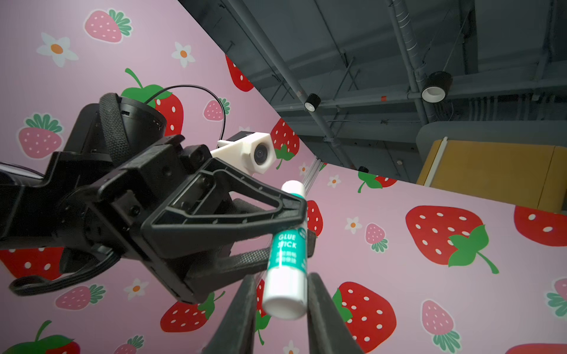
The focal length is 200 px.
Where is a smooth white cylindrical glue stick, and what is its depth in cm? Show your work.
Location: (284, 304)
Edge pixels: (267, 268), (306, 268)
Apparent span = 306 - 267 = 39 px
Actual span ≈ 1.7 cm
Distance from the camera = focal length * actual span / apparent span = 200 * 1.7 / 39 = 8.7 cm
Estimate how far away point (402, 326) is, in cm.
50.0
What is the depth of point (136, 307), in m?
0.61
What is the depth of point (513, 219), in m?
0.47
